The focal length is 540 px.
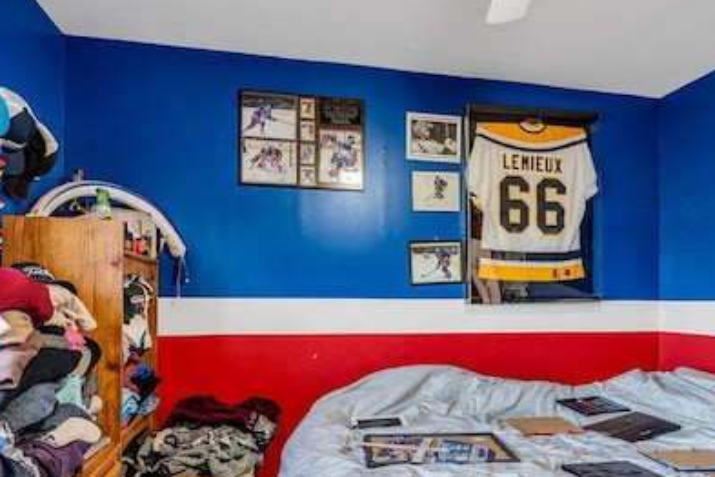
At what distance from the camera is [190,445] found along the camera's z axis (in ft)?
7.46

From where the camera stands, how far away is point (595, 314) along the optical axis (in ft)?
10.0

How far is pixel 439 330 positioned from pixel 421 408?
1.86 feet

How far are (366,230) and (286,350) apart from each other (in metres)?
0.75

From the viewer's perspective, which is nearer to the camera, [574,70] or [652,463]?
[652,463]

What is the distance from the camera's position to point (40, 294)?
4.43ft

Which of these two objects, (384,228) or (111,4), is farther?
(384,228)

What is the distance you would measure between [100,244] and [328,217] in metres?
1.26

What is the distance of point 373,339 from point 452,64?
1499 millimetres

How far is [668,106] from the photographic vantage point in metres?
3.20

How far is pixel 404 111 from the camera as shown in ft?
9.77

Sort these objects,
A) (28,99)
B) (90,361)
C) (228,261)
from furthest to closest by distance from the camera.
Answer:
(228,261) > (28,99) > (90,361)

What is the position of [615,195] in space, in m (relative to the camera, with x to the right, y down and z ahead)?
(1.54, -0.25, 3.16)

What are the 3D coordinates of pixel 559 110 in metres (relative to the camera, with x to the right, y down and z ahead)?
(1.17, -0.73, 3.14)

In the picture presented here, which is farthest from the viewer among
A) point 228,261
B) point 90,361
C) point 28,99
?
point 228,261

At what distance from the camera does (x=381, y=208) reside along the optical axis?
290 centimetres

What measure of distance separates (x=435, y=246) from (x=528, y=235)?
55 cm

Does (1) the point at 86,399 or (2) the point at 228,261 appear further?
(2) the point at 228,261

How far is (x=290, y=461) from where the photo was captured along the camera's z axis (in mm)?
1982

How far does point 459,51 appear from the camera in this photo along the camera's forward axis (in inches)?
109

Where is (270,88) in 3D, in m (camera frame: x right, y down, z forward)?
(-0.43, -0.75, 2.86)

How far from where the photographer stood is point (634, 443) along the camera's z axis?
1978 millimetres

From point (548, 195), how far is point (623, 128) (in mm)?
668
